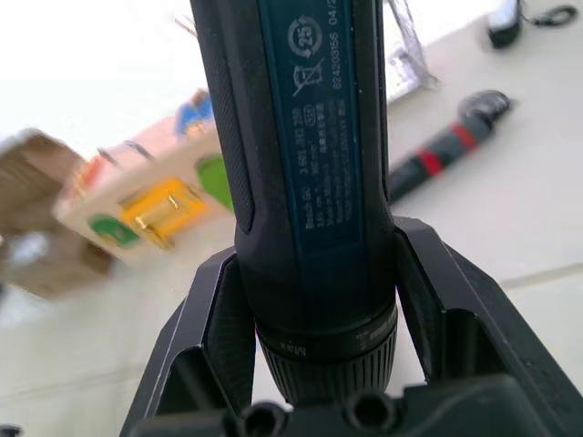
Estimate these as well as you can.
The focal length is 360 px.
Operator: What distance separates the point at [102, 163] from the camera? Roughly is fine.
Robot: approx. 21 inches
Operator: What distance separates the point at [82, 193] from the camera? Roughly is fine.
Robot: approx. 20 inches
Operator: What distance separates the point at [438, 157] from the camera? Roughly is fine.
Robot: approx. 14 inches
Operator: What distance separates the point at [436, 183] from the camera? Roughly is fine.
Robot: approx. 14 inches
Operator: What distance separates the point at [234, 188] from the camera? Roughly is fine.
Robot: approx. 3 inches
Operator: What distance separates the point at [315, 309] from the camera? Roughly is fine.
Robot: approx. 3 inches
